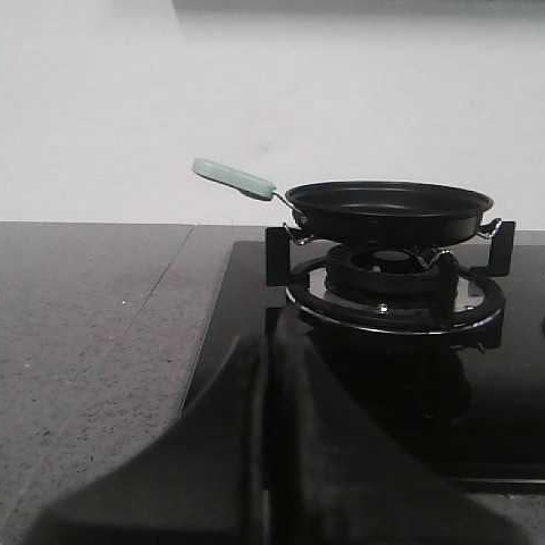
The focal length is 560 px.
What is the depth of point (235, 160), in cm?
72.0
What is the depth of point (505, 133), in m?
0.713
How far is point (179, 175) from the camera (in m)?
0.725
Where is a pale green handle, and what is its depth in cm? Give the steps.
Position in the image: (234, 178)
Edge pixels: (192, 166), (277, 195)
Size in the image = √((277 - 192)² + (195 - 166)²) = 90 px
Actual size ≈ 6.6 cm
Depth = focal length · actual size / size in the image = 560 · 6.6 / 90 = 41.1 cm
